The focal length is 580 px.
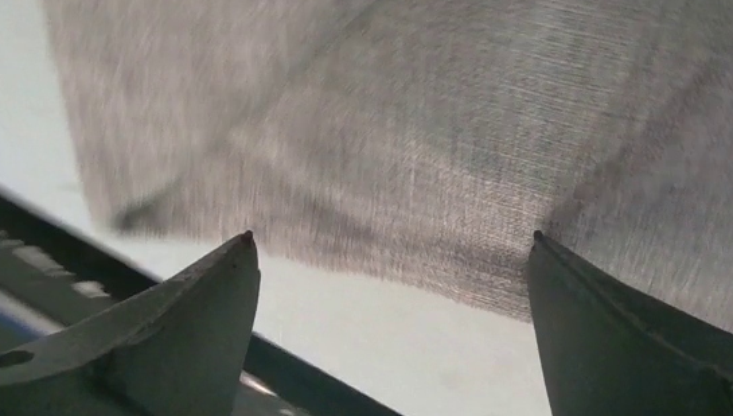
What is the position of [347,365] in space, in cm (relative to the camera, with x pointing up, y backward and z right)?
(-5.7, -21.5, -0.6)

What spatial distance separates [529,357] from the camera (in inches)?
7.02

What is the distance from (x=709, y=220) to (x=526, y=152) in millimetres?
45

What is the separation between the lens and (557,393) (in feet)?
0.405

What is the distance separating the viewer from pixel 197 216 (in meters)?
0.196

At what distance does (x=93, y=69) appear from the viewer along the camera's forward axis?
174 millimetres

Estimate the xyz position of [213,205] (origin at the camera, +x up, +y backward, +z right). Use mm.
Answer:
(1, -190, -49)

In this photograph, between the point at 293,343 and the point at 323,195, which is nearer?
the point at 323,195

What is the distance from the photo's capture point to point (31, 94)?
19.1cm

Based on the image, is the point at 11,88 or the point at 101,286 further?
the point at 101,286

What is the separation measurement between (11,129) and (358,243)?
12.9 cm

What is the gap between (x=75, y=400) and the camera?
0.220 ft

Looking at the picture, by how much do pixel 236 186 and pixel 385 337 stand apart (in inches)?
2.76

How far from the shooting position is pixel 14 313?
282 mm

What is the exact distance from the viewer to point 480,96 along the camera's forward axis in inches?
5.24

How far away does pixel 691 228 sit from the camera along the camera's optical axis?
133mm

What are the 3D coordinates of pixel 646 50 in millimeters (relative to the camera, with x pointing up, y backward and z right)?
(32, -114, 57)

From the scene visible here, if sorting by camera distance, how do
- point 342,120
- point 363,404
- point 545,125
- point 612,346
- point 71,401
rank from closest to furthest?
point 71,401
point 612,346
point 545,125
point 342,120
point 363,404

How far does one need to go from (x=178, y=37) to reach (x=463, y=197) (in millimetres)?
87

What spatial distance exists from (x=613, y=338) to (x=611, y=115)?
5.5cm

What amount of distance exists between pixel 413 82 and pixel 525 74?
1.05 inches

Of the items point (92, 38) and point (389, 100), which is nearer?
point (389, 100)

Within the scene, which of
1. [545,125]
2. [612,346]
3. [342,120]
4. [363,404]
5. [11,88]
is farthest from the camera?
[363,404]
